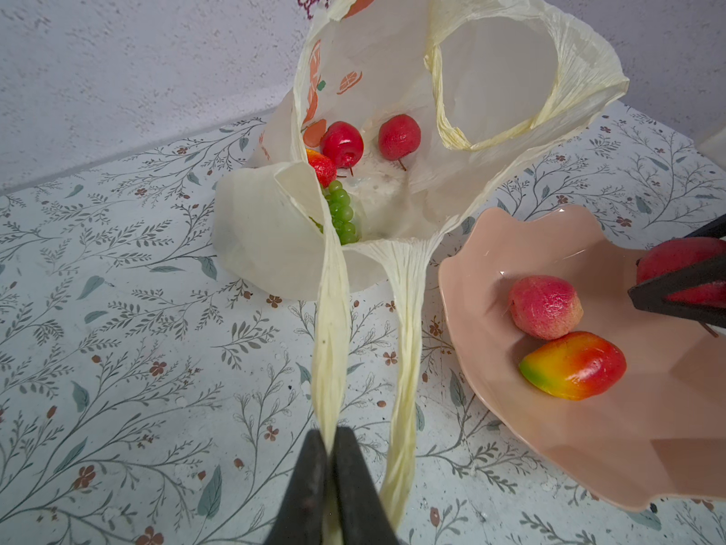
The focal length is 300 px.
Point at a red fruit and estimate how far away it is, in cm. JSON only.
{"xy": [341, 144], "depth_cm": 40.3}
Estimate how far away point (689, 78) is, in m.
0.511
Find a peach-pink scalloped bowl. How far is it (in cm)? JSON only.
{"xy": [647, 441], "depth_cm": 23.7}
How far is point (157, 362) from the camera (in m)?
0.295
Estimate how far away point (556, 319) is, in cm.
27.4
